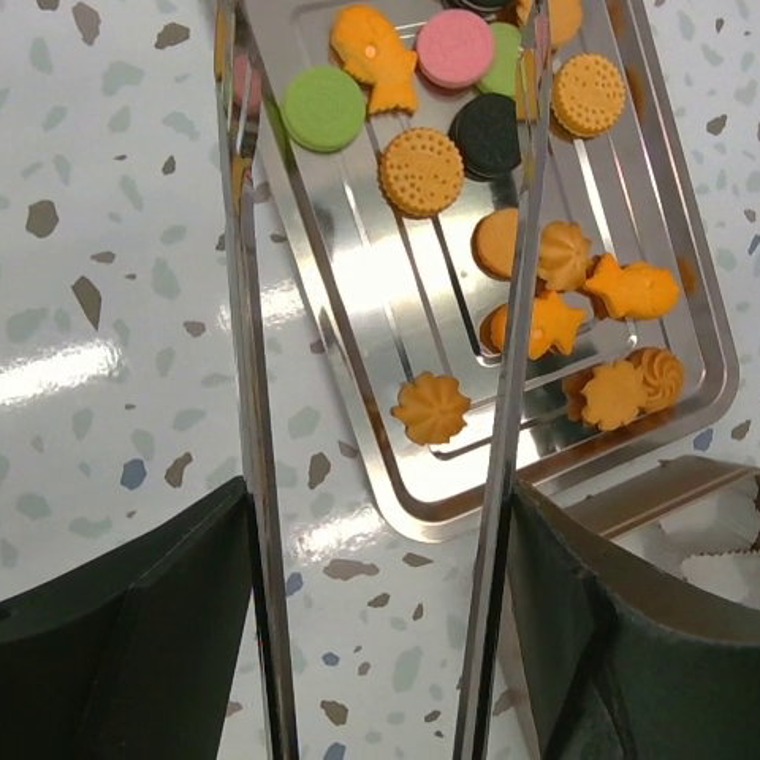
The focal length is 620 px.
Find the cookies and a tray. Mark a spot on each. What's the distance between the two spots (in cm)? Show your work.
Cookies: pixel (421, 171), depth ≈ 34.4 cm
Tray: pixel (372, 317), depth ≈ 35.0 cm
Offset across the image ≈ 8.5 cm
Depth offset = 35.0 - 34.4 = 0.6 cm
Distance = √(offset across the image² + depth offset²) = √(8.5² + 0.6²) = 8.5 cm
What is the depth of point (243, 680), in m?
0.335
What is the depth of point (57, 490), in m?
0.308
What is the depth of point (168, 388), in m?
0.321
